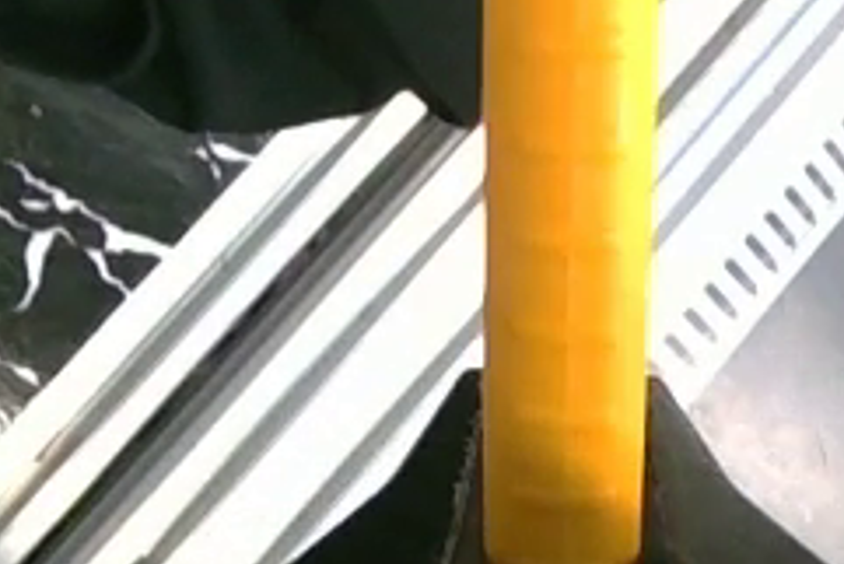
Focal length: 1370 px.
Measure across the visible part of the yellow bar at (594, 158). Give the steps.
Physical size ≈ 1.2 cm
Endpoints: (489, 157), (654, 159)
Size in pixels = √((654 − 489)² + (159 − 157)²) = 165 px
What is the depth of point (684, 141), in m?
0.449
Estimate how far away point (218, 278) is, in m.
0.384
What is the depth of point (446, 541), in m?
0.095
